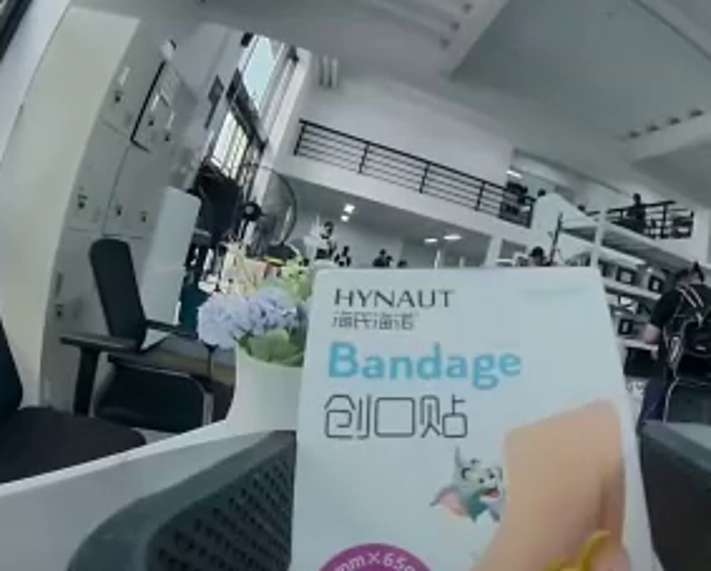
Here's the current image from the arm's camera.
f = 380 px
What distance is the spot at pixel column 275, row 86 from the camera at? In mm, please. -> About 5673 mm from the camera.
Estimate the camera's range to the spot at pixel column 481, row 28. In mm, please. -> The camera is 1944 mm from the spot at pixel column 481, row 28.
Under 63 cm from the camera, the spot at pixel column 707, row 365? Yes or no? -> No.
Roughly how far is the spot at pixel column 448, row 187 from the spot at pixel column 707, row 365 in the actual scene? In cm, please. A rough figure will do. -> Just about 428 cm.
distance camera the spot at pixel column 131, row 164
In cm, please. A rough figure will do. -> 181 cm from the camera.
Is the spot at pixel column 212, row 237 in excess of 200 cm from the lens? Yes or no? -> Yes.
